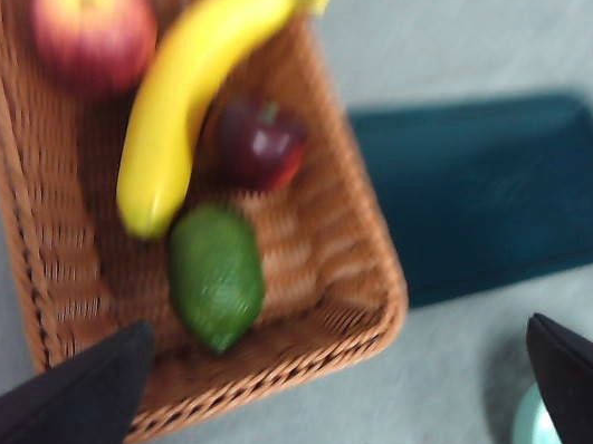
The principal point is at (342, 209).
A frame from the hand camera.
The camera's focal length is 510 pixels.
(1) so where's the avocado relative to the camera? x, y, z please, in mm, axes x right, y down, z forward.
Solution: [-70, 36, 280]
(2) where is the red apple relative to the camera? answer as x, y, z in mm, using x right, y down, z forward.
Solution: [-142, -109, 285]
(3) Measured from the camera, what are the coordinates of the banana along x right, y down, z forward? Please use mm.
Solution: [-95, -84, 319]
